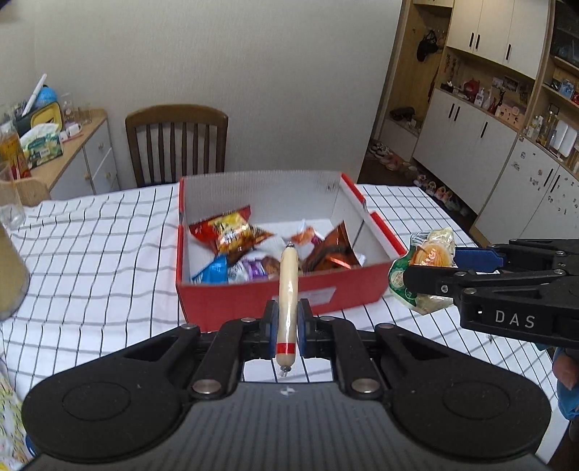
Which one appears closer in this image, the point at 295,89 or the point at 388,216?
the point at 388,216

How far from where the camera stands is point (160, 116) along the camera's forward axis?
92.3 centimetres

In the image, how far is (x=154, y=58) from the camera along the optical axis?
0.776m

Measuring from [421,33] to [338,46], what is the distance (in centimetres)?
221.5

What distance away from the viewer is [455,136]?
1885 millimetres

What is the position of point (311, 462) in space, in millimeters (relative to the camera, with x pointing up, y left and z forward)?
(-40, -5, 37)

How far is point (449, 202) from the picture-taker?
214.0 centimetres

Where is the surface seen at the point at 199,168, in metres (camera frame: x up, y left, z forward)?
(0.317, 0.377, 1.116)

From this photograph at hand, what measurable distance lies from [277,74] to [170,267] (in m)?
0.953

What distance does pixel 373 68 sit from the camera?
104.5 centimetres

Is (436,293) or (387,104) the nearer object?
(436,293)

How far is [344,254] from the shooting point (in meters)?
0.339

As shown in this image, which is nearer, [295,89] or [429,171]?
[295,89]

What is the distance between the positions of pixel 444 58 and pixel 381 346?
279.5 centimetres

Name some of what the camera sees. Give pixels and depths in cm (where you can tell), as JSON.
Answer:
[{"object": "side cabinet", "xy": [79, 158], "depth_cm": 63.1}, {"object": "pale sausage stick", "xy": [288, 301]}, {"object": "wooden chair", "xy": [176, 114], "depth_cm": 93.1}]

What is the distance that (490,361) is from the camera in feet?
1.044

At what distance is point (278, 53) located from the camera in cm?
91.3

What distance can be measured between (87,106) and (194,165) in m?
0.571
